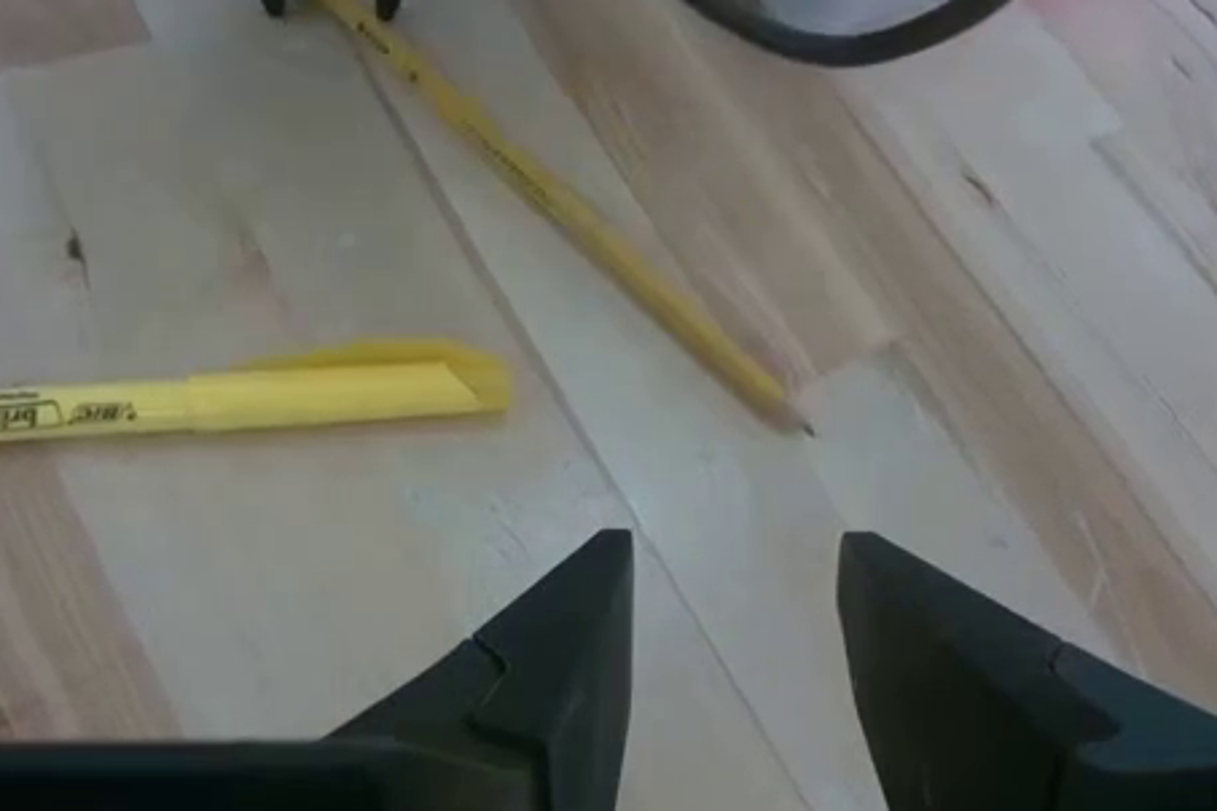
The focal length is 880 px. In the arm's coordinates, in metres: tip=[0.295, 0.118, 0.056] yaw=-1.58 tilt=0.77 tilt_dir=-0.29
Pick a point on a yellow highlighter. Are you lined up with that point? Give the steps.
Yellow highlighter: pixel (369, 379)
Where the gripper would land if lowered vertically: (606, 640)
Gap right in the image: about -0.052 m
Gap up in the image: about 0.051 m
Image right, in the arm's axes = (cos(yaw), sin(yaw)) = (cos(-1.58), sin(-1.58)) = (-0.009, -1.000)
Image up, in the arm's axes = (-sin(yaw), cos(yaw)) = (1.000, -0.009)
Move = gap right * image right + gap up * image up = -0.052 * (-0.009, -1.000) + 0.051 * (1.000, -0.009) = (0.051, 0.052) m
Target = tip + move = (0.295, 0.118) + (0.051, 0.052) = (0.346, 0.170) m
Distance to move = sqrt(0.051^2 + 0.052^2) = 0.073 m
Lined up (within 0.02 m)? 0.073 >= 0.02, so no
